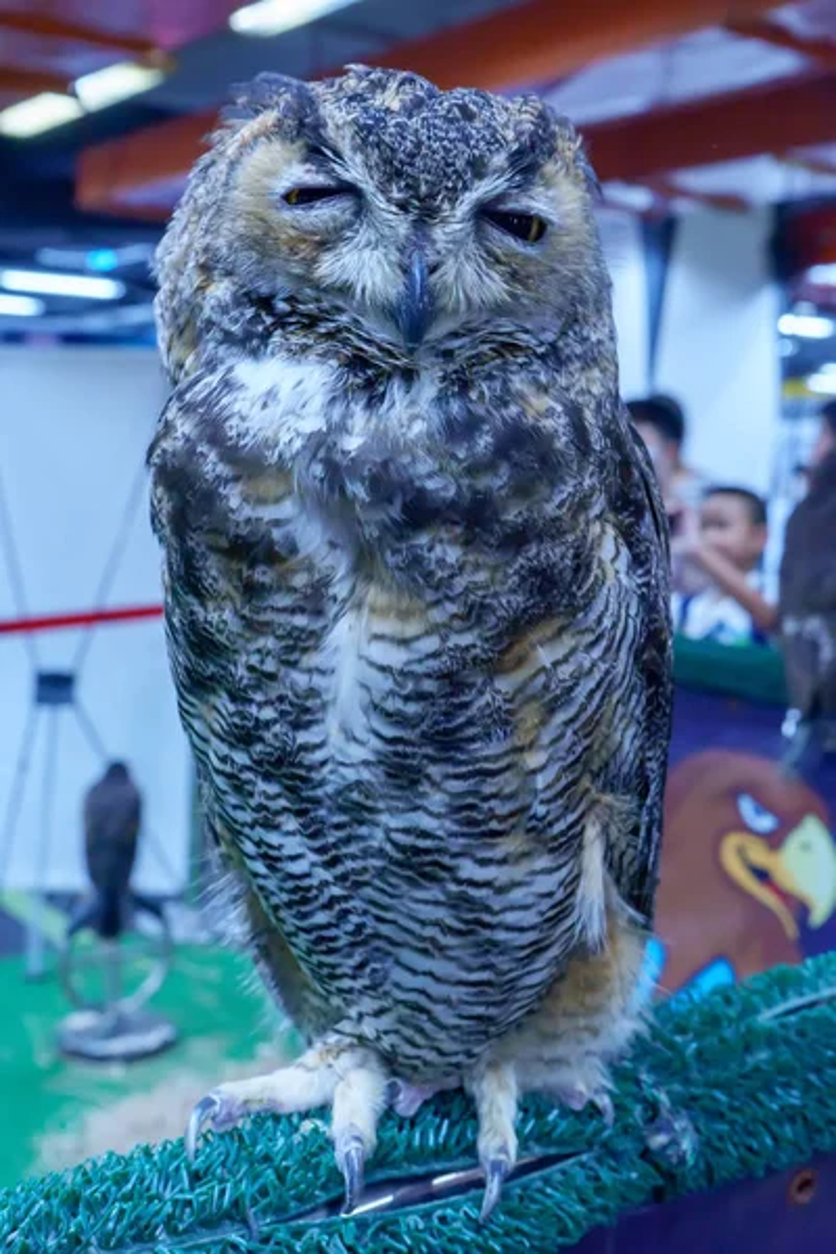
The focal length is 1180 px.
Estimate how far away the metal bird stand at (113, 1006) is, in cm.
262.3
